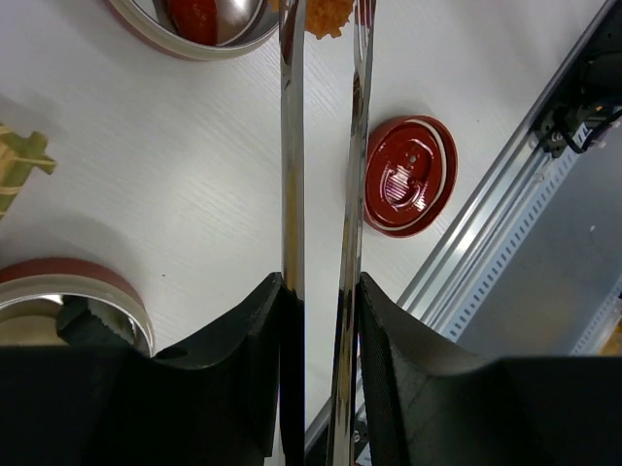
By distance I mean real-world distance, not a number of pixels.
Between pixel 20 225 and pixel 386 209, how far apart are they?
28.5cm

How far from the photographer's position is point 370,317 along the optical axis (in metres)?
0.097

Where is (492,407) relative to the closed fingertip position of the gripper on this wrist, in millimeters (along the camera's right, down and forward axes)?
(13, -5, -119)

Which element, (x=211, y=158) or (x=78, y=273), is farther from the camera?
(x=211, y=158)

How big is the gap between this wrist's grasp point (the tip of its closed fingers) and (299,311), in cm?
4.4

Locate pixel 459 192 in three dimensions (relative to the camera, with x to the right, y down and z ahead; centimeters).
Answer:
(16.1, -4.6, 42.6)

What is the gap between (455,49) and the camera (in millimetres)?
362

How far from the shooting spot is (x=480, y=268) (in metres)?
0.482

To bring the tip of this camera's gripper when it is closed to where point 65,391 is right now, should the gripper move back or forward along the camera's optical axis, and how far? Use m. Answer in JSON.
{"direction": "back", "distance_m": 0.117}

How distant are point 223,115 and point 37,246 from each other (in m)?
0.150

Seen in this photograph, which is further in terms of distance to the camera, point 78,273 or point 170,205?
point 170,205

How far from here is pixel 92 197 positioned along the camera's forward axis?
0.249 meters

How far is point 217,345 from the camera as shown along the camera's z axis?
80 millimetres

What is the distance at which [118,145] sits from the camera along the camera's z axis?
9.72 inches

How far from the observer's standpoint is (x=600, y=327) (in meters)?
0.735

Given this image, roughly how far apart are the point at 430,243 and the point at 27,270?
1.192ft

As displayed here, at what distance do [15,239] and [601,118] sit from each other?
0.625 meters

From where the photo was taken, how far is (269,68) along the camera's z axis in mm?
281

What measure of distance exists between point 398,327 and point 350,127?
261 mm

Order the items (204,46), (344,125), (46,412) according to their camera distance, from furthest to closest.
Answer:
1. (344,125)
2. (204,46)
3. (46,412)

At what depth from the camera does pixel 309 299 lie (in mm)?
365

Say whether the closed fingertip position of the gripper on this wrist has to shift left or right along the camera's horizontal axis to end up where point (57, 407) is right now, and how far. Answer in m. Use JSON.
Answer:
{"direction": "left", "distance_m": 0.023}

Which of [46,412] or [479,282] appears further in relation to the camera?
[479,282]

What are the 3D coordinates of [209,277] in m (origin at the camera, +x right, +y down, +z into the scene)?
(-0.086, 0.035, 0.307)

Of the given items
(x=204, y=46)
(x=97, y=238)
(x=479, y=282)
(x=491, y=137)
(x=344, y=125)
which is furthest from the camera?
(x=479, y=282)

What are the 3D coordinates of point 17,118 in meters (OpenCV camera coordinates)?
(-0.173, -0.066, 0.217)

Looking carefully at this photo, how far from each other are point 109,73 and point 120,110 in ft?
0.073
